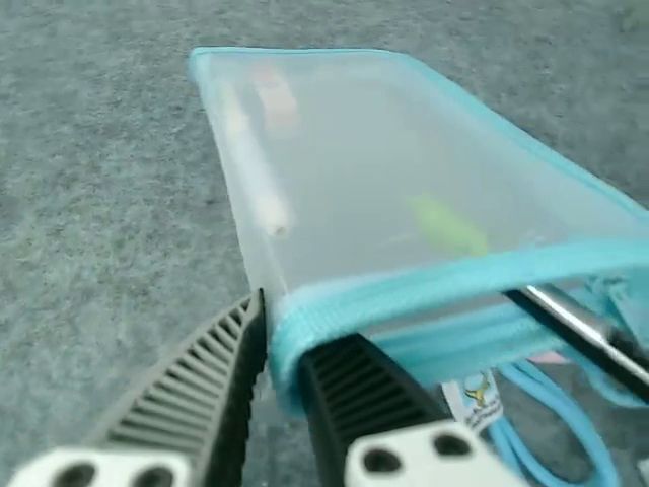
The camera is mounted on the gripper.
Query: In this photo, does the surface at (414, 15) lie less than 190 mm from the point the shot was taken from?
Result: No
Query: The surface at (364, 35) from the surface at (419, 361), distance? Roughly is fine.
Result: 255 mm
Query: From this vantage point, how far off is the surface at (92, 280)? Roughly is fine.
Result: 187 mm
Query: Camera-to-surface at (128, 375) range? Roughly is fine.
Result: 170 mm
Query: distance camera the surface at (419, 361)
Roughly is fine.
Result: 124 mm
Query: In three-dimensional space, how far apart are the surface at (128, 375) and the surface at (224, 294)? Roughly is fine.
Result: 46 mm
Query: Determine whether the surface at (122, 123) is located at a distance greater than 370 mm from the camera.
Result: No
